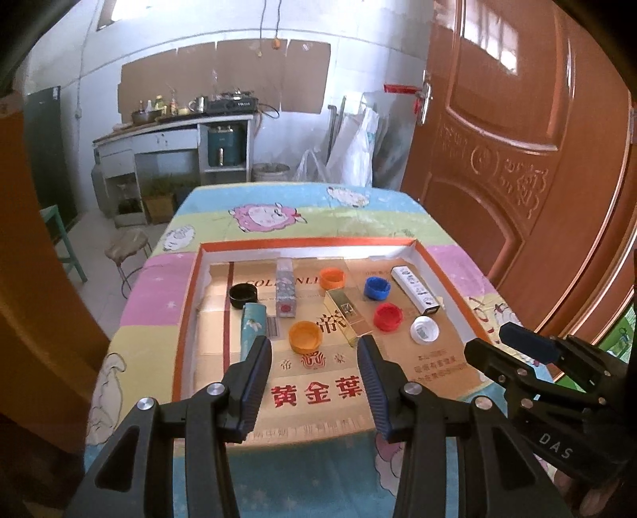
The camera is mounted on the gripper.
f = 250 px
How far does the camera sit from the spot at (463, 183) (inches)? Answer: Its depth is about 25.5 inches.
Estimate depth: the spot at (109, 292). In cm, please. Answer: Its depth is about 100.3 centimeters.
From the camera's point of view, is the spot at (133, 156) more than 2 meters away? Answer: No
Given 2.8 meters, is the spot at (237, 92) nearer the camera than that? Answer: Yes
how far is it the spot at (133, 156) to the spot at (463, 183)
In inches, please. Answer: It comes to 73.3 inches.
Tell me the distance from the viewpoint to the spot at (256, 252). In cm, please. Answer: I'd estimate 29.8 centimeters.
